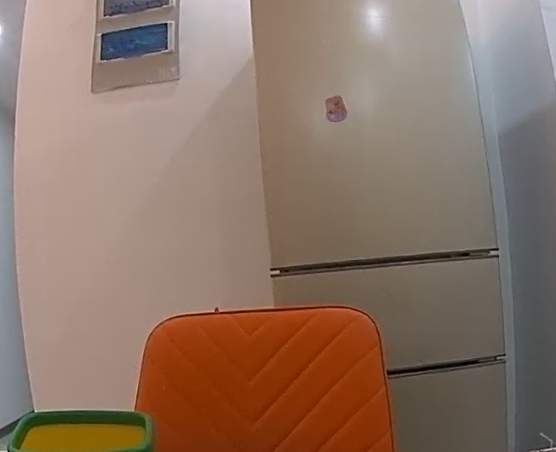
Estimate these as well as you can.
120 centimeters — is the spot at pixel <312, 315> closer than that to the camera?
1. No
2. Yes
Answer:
2.
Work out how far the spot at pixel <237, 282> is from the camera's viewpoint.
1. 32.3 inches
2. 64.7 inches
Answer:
2.
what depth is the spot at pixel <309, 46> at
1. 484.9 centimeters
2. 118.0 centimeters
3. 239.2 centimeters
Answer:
2.
